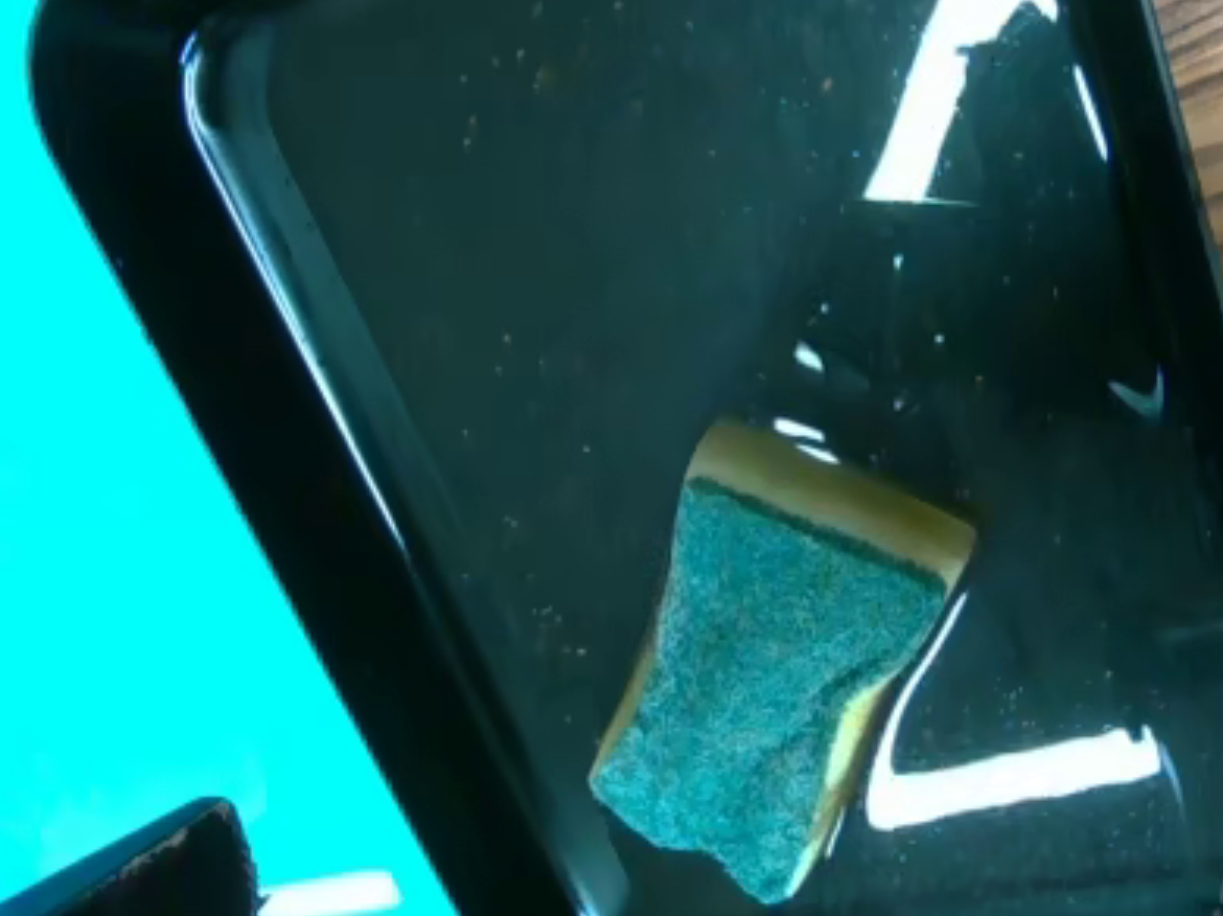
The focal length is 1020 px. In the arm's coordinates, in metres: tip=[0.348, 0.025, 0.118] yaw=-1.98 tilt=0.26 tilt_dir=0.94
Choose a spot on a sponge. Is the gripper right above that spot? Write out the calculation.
Sponge: pixel (776, 679)
Where the gripper would land: (891, 443)
Error right in the picture: about -0.018 m
Error up in the picture: about -0.042 m
Picture right, in the arm's axes = (cos(yaw), sin(yaw)) = (cos(-1.98), sin(-1.98)) = (-0.398, -0.917)
Picture up, in the arm's axes = (-sin(yaw), cos(yaw)) = (0.917, -0.398)
Move = error right * picture right + error up * picture up = -0.018 * (-0.398, -0.917) + (-0.042) * (0.917, -0.398) = (-0.031, 0.033) m
Target = tip + move = (0.348, 0.025) + (-0.031, 0.033) = (0.317, 0.058) m
Length of the move = sqrt((-0.031)^2 + 0.033^2) = 0.045 m
Lined up (within 0.02 m)? 0.045 >= 0.02, so no
